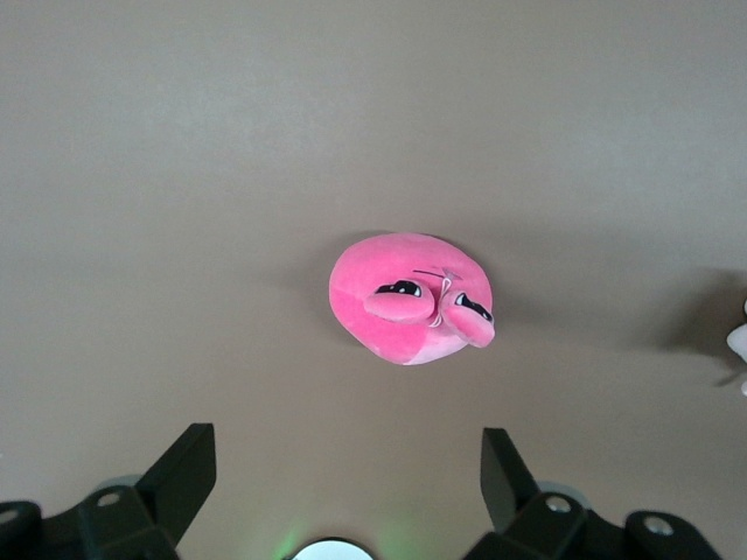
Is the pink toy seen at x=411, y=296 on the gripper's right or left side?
Right
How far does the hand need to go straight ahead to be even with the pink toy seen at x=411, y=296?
24.3 centimetres
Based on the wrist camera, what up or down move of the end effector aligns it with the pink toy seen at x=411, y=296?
Up 3.0 centimetres
